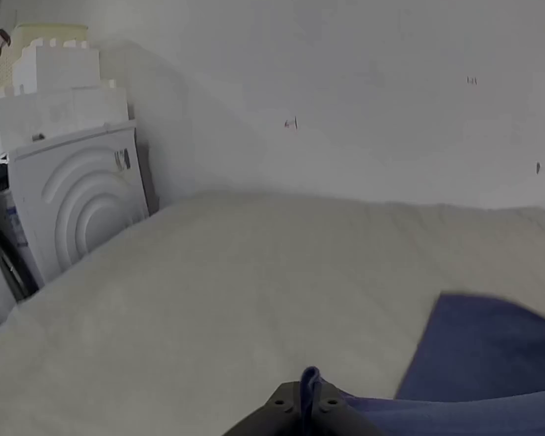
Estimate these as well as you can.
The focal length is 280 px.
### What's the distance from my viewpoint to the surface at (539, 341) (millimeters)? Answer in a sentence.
The depth of the surface at (539, 341) is 233 millimeters.

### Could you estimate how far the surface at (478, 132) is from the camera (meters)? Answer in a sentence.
In camera coordinates, the surface at (478, 132) has a depth of 0.802 meters.

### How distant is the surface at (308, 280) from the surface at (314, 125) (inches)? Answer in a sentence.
The segment joining the surface at (314, 125) and the surface at (308, 280) has a length of 26.4 inches.

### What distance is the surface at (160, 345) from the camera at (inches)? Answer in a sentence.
In this image, the depth of the surface at (160, 345) is roughly 13.1 inches.

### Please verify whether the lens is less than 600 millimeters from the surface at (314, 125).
no

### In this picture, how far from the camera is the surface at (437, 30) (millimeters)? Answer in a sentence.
In this image, the depth of the surface at (437, 30) is roughly 731 millimeters.

